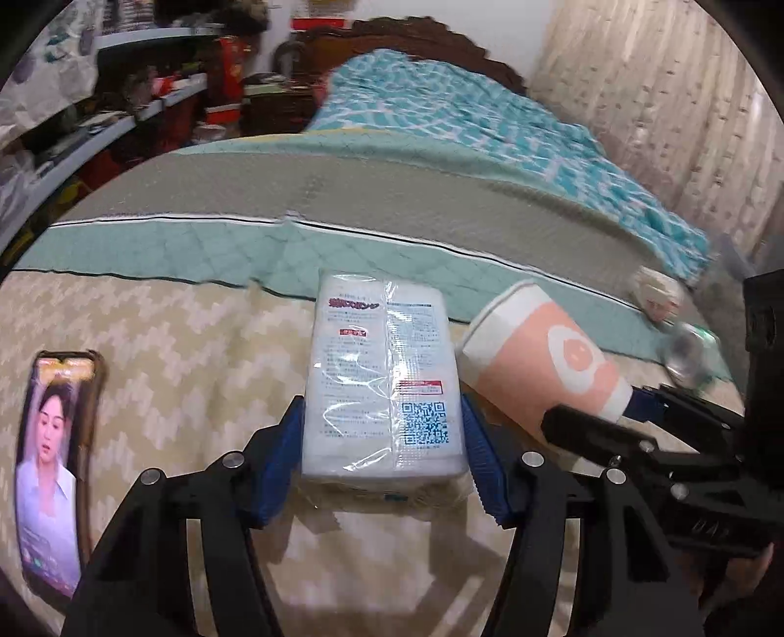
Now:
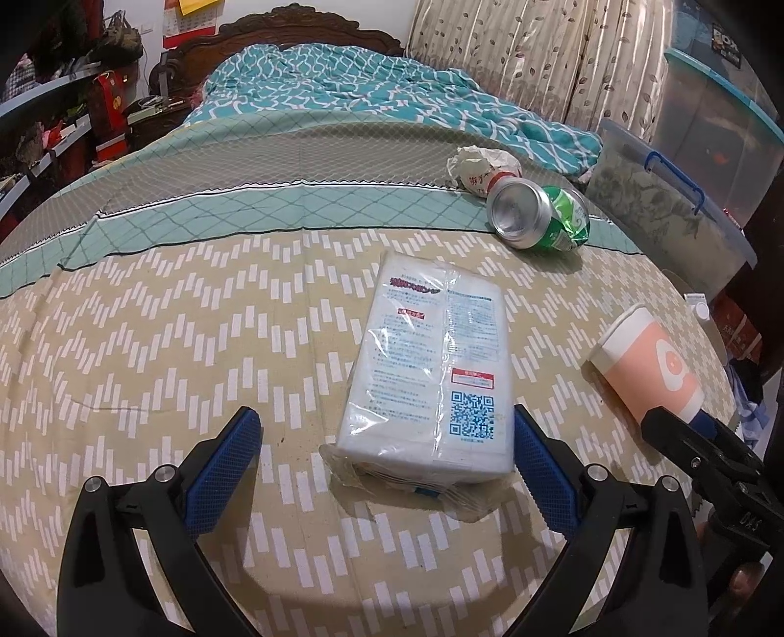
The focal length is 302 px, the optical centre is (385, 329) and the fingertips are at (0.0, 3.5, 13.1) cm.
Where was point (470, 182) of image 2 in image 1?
[647, 304]
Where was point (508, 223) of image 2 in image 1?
[682, 366]
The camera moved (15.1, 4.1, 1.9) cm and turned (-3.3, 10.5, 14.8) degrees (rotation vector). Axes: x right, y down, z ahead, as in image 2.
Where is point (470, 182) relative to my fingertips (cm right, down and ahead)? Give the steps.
Same point in image 1: (647, 304)
Lens distortion: too large to triangulate
Estimated depth ≈ 28.8 cm
Right of the camera ≈ 9.1 cm
Down from the camera ≈ -15.9 cm
From the fingertips = (right, down, depth) − fingertips = (9.1, -15.9, 28.8) − (0.0, 3.5, 13.1) = (9.1, -19.4, 15.7) cm
If I closed now, would that point be between the fingertips? no
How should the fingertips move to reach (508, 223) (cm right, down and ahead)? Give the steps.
Same point in image 1: (682, 366)
Lens distortion: too large to triangulate
Estimated depth ≈ 22.8 cm
Right of the camera ≈ 10.4 cm
Down from the camera ≈ -9.0 cm
From the fingertips = (right, down, depth) − fingertips = (10.4, -9.0, 22.8) − (0.0, 3.5, 13.1) = (10.4, -12.5, 9.7) cm
If I closed now, would that point be between the fingertips? no
